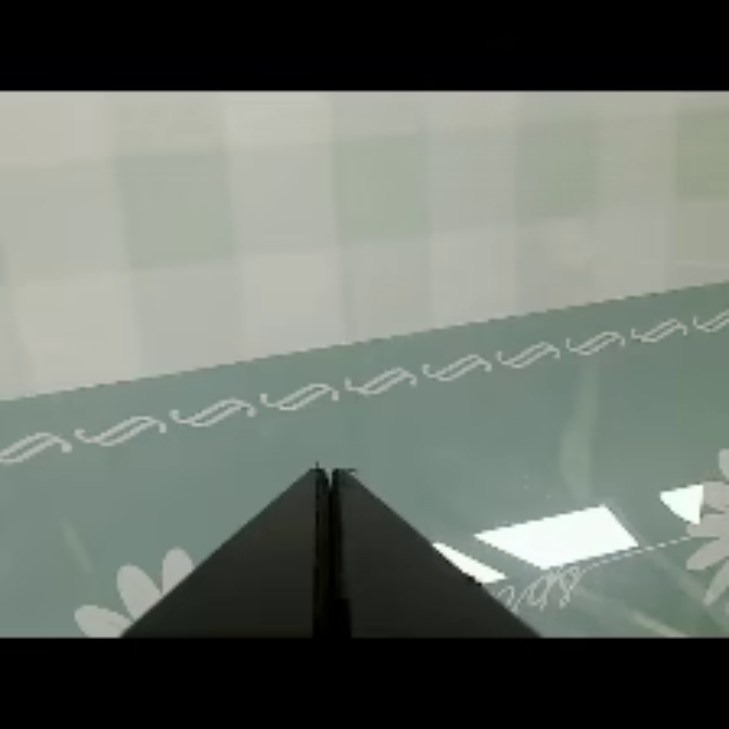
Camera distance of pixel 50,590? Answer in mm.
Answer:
298
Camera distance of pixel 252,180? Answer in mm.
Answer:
286
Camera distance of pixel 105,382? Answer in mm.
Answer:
286
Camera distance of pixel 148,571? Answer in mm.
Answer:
310
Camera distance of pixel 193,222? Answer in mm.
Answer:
283
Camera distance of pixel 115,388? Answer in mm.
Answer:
288
